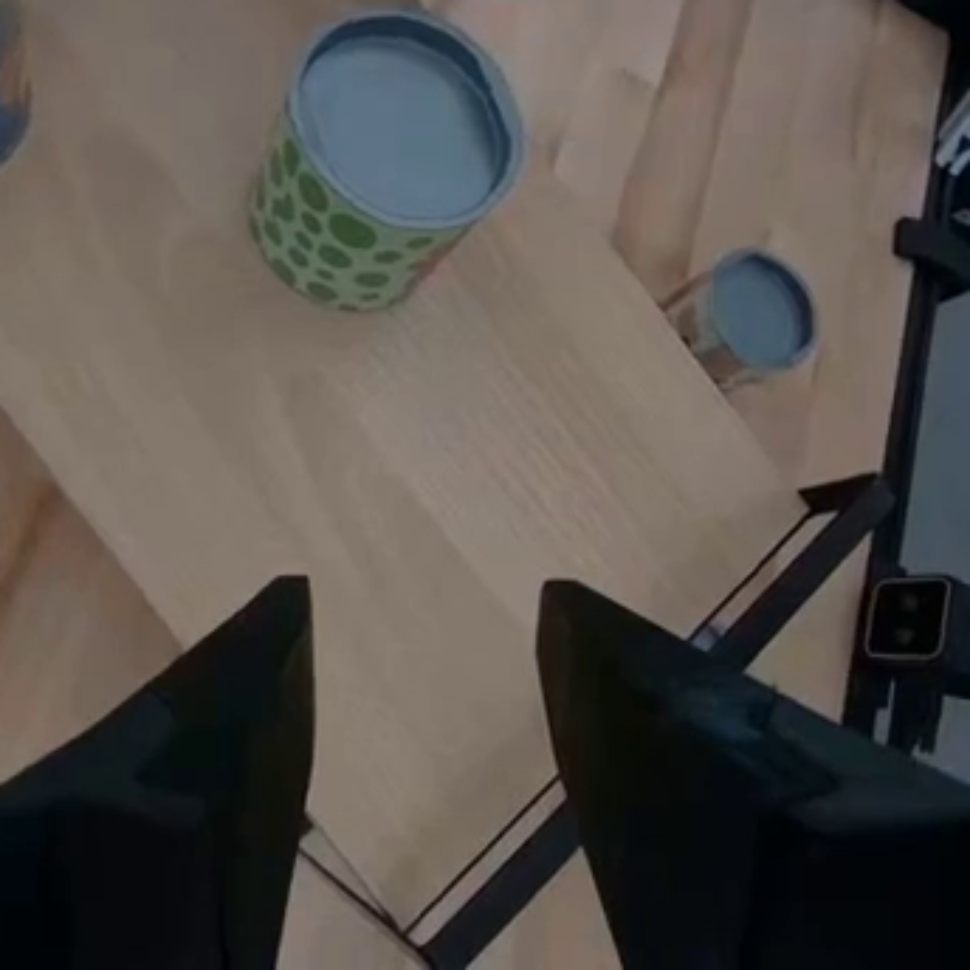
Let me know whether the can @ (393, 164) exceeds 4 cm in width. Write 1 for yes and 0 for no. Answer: 1
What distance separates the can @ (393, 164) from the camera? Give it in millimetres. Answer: 237 mm
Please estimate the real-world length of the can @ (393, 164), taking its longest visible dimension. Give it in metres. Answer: 0.083 m
